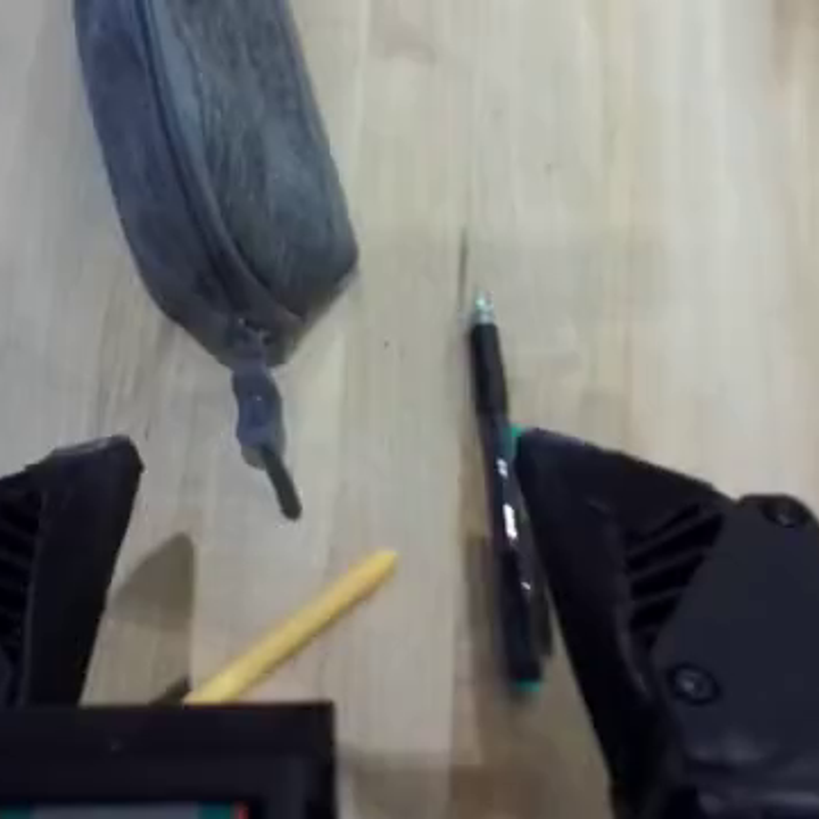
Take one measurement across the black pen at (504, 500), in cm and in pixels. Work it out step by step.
True span ≈ 14.0 cm
Edges: (473, 305), (534, 689)
Span in pixels = √((534 - 473)² + (689 - 305)²) = 389 px
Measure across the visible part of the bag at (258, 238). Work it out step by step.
True span ≈ 7.7 cm
Edges: (141, 272), (346, 213)
Span in pixels = √((346 - 141)² + (272 - 213)²) = 213 px
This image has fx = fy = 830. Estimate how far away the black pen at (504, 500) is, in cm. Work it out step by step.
Distance = focal length × true span / span in pixels = 830 × 14.0 / 389 = 29.9 cm
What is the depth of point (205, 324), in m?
0.295
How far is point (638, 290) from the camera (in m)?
0.330
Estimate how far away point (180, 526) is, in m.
0.296
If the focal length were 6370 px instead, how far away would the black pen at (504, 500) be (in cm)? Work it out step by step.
Distance = focal length × true span / span in pixels = 6370 × 14.0 / 389 = 229.3 cm
